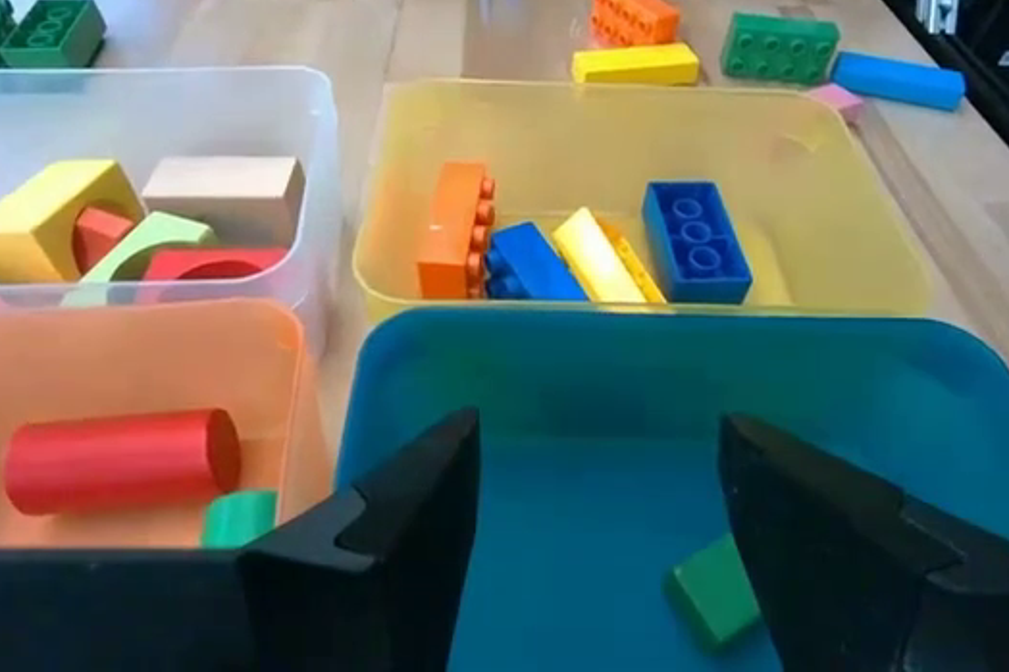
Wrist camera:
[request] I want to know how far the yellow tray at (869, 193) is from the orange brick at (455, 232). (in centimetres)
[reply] Straight line: 16.2 centimetres.
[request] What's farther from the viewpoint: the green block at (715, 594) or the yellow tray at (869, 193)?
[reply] The yellow tray, I'd say.
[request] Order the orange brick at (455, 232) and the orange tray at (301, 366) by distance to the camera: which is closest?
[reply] The orange tray is closer to the camera.
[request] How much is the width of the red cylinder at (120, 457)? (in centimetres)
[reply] About 3.0 centimetres across.
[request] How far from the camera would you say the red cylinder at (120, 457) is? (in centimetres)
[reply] I'd estimate 19.2 centimetres.
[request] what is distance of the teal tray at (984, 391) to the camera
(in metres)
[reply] I'd estimate 0.183 metres.
